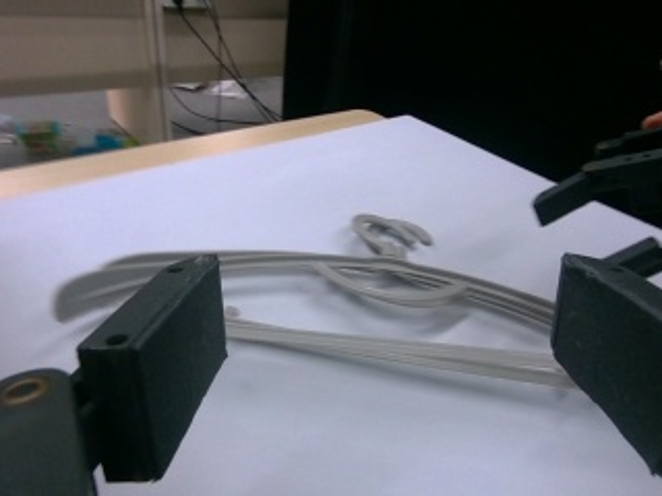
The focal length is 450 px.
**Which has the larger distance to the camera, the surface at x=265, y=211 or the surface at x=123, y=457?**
The surface at x=265, y=211.

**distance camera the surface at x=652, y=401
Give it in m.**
0.071m.

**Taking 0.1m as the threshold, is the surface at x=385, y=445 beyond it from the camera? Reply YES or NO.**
YES.

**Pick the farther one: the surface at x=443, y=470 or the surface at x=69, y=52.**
The surface at x=69, y=52.

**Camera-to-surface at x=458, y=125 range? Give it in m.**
1.281m.

